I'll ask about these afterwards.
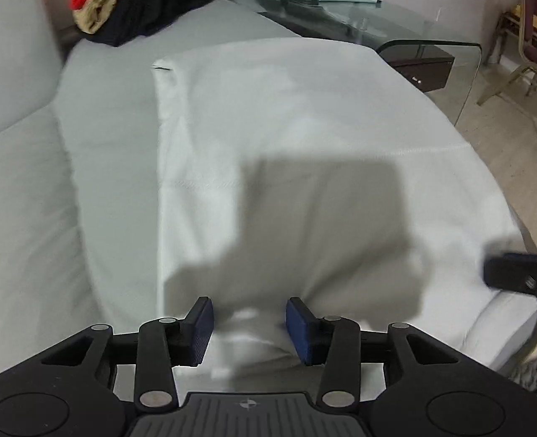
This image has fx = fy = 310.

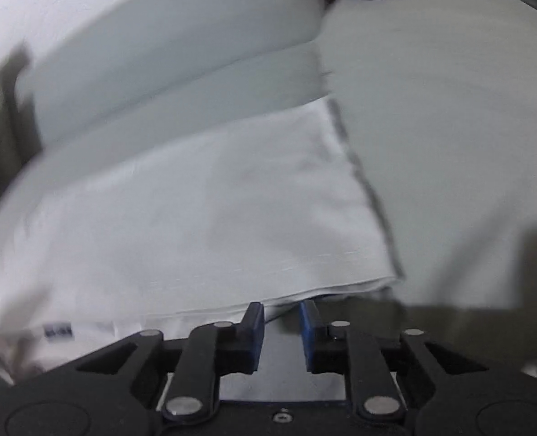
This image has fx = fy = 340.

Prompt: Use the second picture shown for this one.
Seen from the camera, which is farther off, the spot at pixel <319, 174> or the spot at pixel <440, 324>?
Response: That's the spot at pixel <319, 174>.

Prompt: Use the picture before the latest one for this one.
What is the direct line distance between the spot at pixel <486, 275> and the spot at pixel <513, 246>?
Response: They're about 0.036 m apart.

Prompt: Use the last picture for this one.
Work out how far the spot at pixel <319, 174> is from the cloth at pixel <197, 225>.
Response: About 0.099 m, straight-line.

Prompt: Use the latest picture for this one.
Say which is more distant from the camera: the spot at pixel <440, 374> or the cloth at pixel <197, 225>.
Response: The cloth at pixel <197, 225> is more distant.

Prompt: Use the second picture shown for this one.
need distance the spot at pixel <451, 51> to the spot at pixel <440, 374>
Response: approx 0.291 m

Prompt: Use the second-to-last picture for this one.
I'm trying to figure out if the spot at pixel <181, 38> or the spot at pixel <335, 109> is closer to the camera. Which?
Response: The spot at pixel <335, 109> is the nearer one.

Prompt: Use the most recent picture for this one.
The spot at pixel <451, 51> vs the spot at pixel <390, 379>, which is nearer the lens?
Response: Pretty sure it's the spot at pixel <390, 379>.

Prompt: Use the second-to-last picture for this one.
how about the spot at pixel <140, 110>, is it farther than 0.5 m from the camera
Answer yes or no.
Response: no

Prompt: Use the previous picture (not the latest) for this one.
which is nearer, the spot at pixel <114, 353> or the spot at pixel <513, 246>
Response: I'd say the spot at pixel <114, 353>.

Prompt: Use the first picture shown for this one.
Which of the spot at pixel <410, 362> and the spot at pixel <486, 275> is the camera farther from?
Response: Looks like the spot at pixel <486, 275>.

